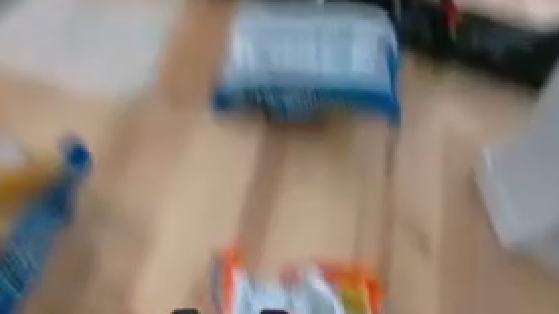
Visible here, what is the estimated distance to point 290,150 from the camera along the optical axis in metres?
0.47

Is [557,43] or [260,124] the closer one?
[260,124]

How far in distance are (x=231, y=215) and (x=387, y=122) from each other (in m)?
0.16

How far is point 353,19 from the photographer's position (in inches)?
19.08

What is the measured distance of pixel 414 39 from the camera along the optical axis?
58.8 cm

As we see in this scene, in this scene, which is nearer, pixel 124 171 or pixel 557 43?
pixel 124 171

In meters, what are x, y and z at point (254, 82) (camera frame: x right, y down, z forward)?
(-0.019, -0.051, 0.460)

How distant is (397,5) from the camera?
0.58m

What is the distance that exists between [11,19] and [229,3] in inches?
7.21

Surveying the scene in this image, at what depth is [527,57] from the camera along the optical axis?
58.6cm

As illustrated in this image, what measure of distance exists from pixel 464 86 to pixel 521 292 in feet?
0.66

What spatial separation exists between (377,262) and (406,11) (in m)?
0.26

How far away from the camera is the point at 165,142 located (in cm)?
44.0

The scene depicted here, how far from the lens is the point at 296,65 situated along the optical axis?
46.2 cm

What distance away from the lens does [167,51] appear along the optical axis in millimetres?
502

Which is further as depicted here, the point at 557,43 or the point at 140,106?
the point at 557,43

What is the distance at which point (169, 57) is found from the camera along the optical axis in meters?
0.50

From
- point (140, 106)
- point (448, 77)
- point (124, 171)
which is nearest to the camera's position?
point (124, 171)

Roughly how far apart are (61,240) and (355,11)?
0.33m

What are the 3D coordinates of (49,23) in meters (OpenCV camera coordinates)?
(-0.173, -0.101, 0.483)

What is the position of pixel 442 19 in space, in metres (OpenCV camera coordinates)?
(0.132, -0.113, 0.592)

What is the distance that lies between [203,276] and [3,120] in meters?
0.17

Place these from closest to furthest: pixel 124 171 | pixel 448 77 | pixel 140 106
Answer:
pixel 124 171
pixel 140 106
pixel 448 77
